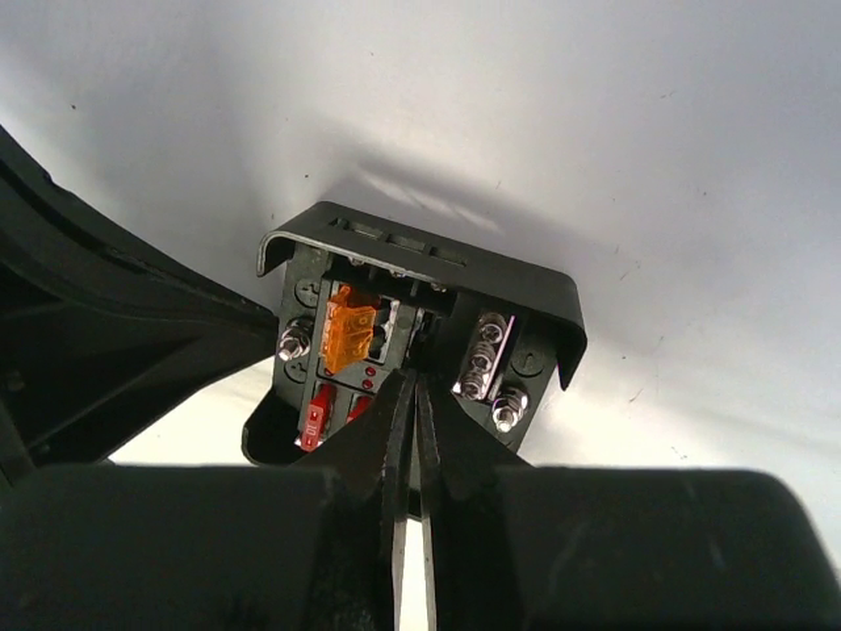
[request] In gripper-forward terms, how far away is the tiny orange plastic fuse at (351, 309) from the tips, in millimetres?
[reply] about 6 millimetres
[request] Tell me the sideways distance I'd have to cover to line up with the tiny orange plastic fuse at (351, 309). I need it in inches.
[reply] 0.5 inches left
